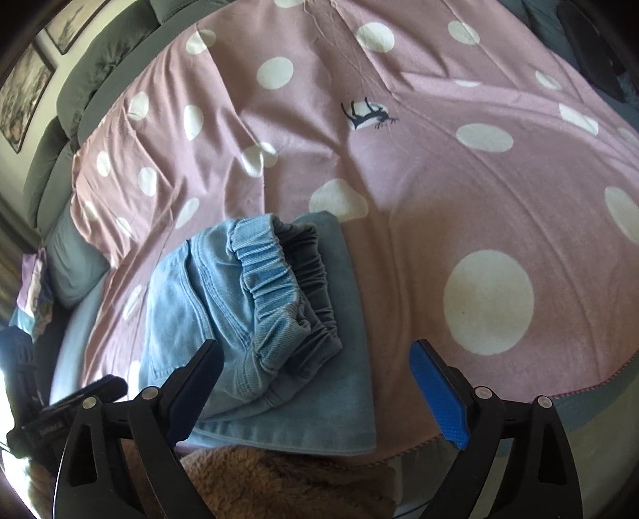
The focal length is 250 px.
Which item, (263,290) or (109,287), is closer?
(263,290)

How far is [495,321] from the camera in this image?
0.13m

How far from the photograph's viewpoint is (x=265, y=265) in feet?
0.44

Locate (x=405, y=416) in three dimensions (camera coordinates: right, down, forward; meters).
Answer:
(0.057, 0.094, 0.135)

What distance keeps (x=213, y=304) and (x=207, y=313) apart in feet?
0.05

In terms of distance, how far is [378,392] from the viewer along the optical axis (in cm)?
14.8

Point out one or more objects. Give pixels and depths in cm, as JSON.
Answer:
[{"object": "waistband", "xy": [279, 279], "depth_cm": 13.4}, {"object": "pants", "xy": [255, 319], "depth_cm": 13.5}]

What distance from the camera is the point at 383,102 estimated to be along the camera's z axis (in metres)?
0.32

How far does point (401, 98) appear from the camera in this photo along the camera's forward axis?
1.009 ft

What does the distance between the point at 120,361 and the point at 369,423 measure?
0.38 m

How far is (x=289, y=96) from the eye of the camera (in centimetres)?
32.9

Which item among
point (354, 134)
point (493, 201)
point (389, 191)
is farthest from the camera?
point (354, 134)

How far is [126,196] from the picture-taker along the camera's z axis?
1.513 ft

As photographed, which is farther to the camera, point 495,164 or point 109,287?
point 109,287

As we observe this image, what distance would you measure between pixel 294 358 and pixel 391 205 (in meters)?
0.16

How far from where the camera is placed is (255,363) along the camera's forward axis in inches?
4.84

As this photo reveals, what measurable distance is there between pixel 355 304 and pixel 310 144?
26.8 cm

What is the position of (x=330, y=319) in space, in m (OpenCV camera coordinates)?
(0.007, 0.030, 0.159)
